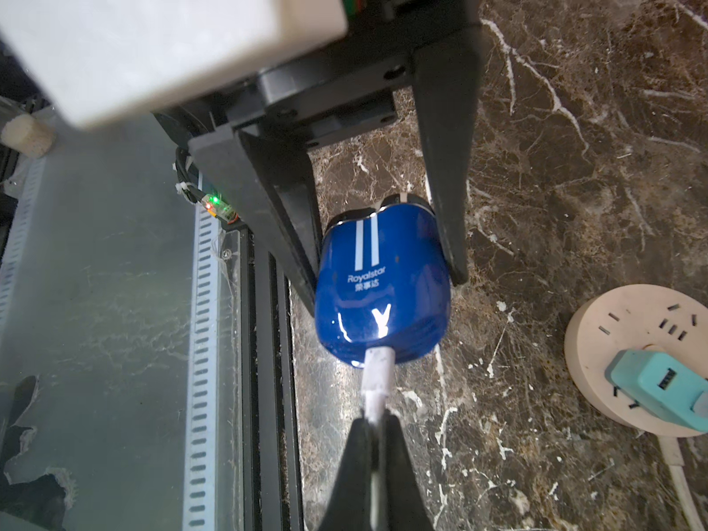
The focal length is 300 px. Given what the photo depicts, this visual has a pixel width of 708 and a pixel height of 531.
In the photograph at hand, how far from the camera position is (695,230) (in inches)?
9.33

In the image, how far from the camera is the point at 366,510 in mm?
63

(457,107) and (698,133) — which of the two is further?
(698,133)

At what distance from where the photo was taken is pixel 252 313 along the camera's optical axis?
14.16 inches

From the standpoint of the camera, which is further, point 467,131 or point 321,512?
point 321,512

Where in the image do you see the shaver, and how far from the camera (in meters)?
[382, 293], 0.103 meters

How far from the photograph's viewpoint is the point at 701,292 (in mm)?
225

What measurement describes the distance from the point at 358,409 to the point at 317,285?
0.204 meters

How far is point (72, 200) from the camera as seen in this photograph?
1.709 ft

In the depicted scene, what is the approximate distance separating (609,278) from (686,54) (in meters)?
0.244

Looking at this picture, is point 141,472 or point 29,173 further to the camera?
point 29,173

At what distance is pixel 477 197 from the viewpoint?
1.010ft

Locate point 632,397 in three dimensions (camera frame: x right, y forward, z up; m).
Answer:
(0.200, 0.199, -0.089)

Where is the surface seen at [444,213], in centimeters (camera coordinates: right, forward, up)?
(3.3, 10.5, 1.7)

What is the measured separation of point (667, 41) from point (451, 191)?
0.404m

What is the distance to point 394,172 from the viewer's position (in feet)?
1.144

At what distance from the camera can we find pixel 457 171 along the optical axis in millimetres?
99

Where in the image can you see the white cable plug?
(376, 377)

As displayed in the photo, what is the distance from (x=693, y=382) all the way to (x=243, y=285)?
394 millimetres
